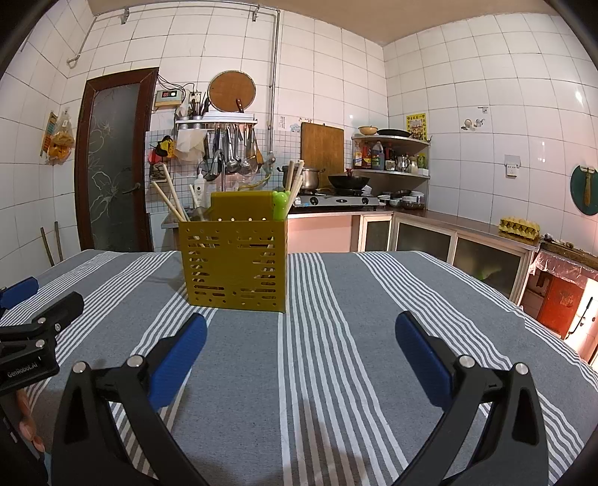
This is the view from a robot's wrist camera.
Is point <386, 248> less than 4 m from the camera?
Options: Yes | No
Yes

Where along the depth axis is point <167, 165>, counting from the camera?
Options: 1.34 m | 2.72 m
1.34 m

So how far away from us is point <174, 103> in this picture?
Options: 0.28 m | 0.13 m | 0.58 m | 1.22 m
1.22 m

How far apart are point <259, 78> and point <167, 165> in real space, point to point?
Options: 0.99 m | 2.04 m
0.99 m

Between point <222, 126> and point <322, 122>, which is at greater depth?
Options: point <322, 122> | point <222, 126>
point <322, 122>

Can you measure point <421, 212> to point <322, 122>?
Options: 0.60 m | 1.15 m
1.15 m

